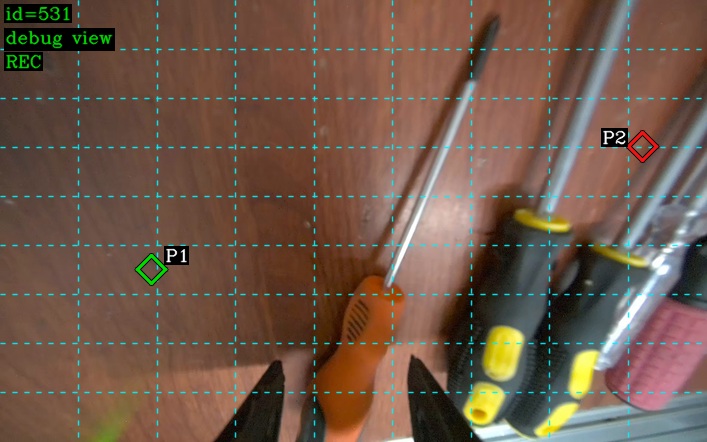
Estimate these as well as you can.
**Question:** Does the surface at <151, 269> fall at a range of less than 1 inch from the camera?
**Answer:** no

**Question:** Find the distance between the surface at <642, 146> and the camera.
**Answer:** about 3.2 inches

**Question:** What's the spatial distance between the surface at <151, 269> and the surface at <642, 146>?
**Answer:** about 6.4 inches

